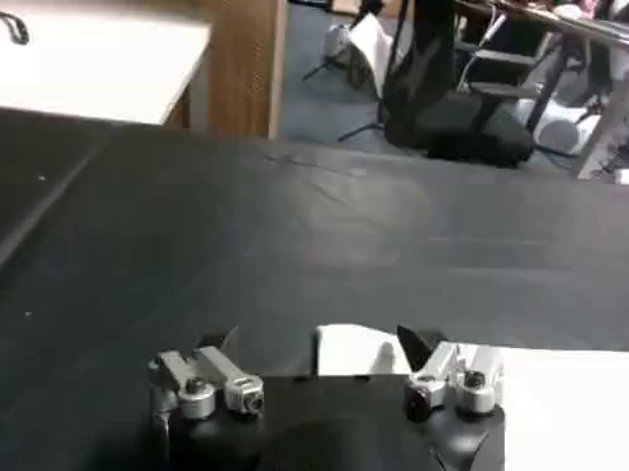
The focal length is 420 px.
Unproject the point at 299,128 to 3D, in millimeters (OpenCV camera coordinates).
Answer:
(-94, -636, 2515)

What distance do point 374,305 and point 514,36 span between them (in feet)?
12.861

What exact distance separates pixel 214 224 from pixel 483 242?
20.9cm

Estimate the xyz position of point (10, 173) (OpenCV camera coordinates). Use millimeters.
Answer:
(-233, -48, 315)

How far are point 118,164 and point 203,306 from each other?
17.5 centimetres

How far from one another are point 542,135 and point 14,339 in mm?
2831

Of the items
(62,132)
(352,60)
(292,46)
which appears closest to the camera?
(62,132)

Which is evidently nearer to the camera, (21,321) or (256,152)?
(21,321)

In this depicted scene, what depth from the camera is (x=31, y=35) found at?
606 millimetres

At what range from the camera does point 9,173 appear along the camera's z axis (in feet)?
1.033

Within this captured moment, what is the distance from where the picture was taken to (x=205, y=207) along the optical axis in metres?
0.319

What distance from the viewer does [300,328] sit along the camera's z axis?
243 millimetres

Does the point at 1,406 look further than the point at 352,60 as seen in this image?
No

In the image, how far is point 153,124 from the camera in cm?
41.2

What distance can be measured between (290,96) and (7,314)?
2.880 metres

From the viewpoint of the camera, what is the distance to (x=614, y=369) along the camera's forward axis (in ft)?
0.827

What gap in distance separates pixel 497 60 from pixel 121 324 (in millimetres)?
3837

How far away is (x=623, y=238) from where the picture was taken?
1.211 feet

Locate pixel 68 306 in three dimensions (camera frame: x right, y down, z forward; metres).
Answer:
(-0.136, 0.039, 0.228)

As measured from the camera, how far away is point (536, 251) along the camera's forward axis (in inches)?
13.30

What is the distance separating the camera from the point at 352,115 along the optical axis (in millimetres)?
2787

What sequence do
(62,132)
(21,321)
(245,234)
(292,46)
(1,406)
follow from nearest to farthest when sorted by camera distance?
(1,406), (21,321), (245,234), (62,132), (292,46)

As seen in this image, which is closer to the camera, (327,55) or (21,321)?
(21,321)
